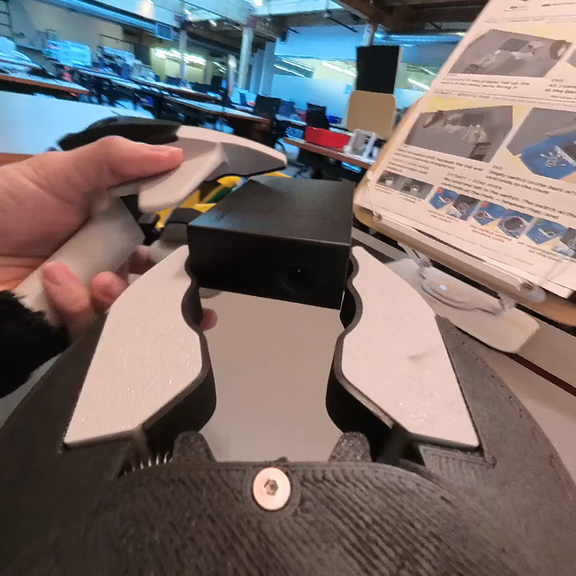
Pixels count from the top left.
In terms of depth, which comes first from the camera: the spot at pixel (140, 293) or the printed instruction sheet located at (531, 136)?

spot at pixel (140, 293)

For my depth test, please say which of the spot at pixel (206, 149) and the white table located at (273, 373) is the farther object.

white table located at (273, 373)

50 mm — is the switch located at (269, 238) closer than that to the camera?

No.

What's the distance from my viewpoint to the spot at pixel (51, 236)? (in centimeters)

14.8

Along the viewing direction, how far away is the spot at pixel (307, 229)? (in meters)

0.108

